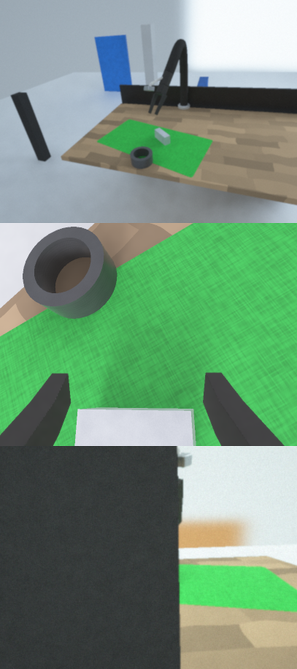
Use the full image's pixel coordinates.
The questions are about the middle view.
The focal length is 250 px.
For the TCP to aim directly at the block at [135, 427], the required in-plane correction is 0 inches to the left and 4 inches down.
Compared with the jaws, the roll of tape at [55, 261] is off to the left.
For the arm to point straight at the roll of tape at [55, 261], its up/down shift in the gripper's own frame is 1 inch up.
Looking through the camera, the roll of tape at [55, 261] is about 14 inches away.
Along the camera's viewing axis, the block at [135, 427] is 9 inches out.
